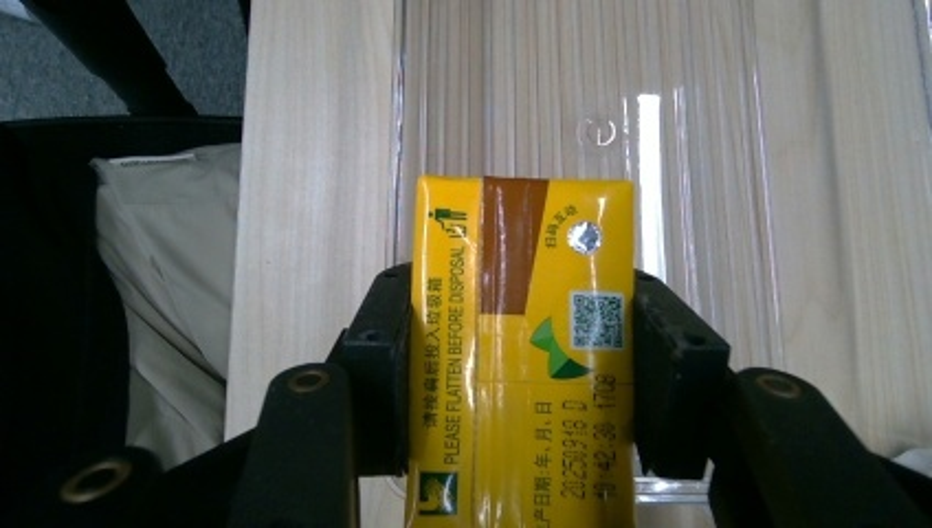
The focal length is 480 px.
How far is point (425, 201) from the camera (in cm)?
7.2
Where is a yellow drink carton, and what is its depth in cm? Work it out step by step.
Location: (524, 339)
Endpoints: (409, 352), (634, 352)
Size in the image = 634 - 409 = 225 px
Real size: about 3.4 cm
Depth = focal length * real size / size in the image = 480 * 3.4 / 225 = 7.3 cm
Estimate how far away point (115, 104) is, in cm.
86.2
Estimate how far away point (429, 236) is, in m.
0.07
